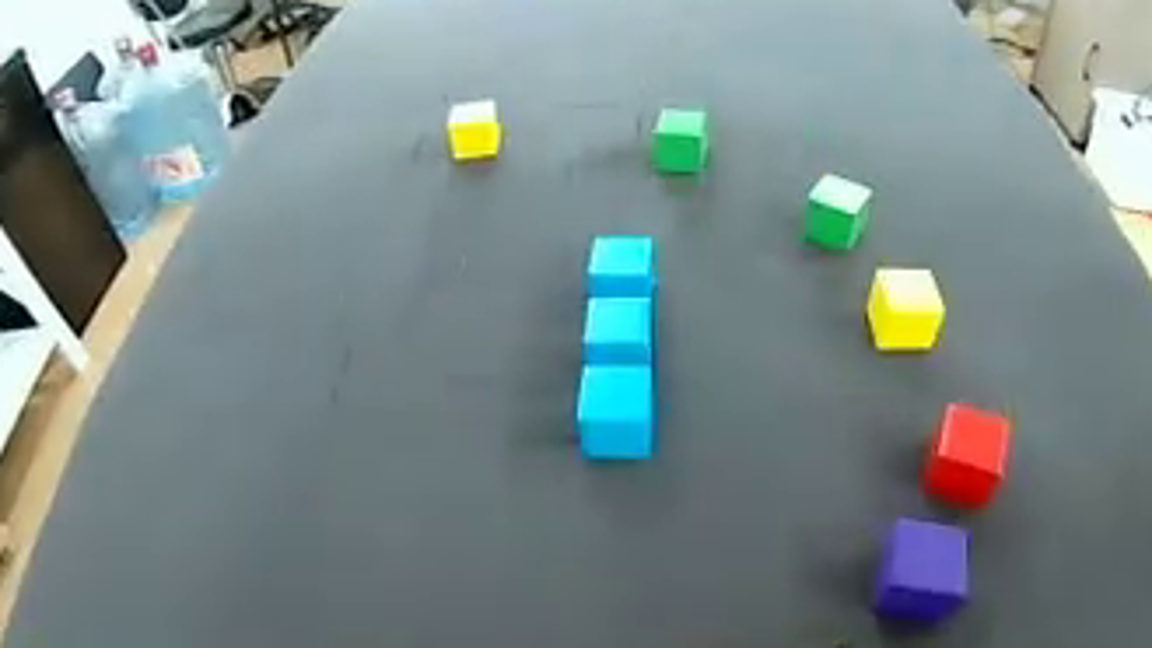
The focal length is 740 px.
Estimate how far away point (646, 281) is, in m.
0.36
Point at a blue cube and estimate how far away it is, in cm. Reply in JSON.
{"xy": [614, 394], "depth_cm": 32.0}
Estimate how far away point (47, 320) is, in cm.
129.7
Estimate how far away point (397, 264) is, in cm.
42.4
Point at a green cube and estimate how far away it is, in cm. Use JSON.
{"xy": [684, 131], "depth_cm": 44.3}
